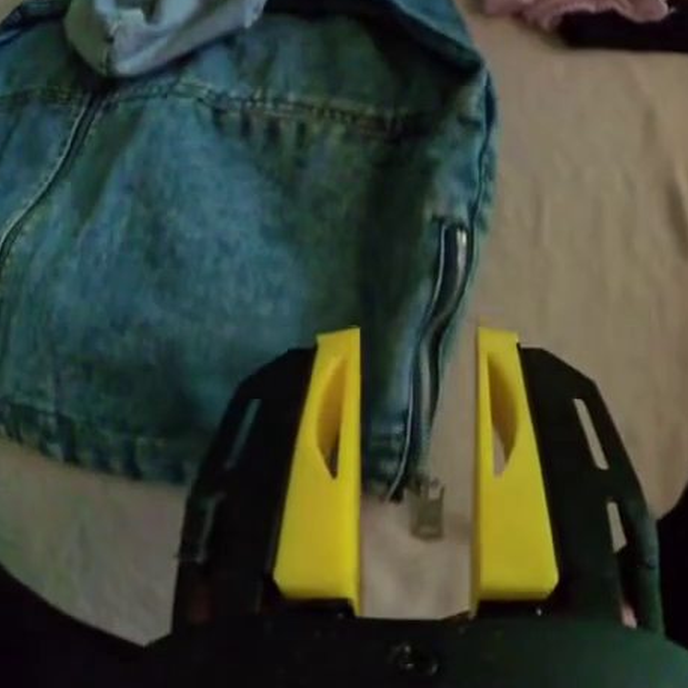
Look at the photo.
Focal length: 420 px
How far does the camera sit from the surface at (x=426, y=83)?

About 25.3 centimetres

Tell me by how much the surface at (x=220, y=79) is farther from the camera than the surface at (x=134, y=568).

About 4.5 centimetres

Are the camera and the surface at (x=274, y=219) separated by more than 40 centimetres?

Nope

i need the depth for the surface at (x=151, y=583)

About 23.2 centimetres

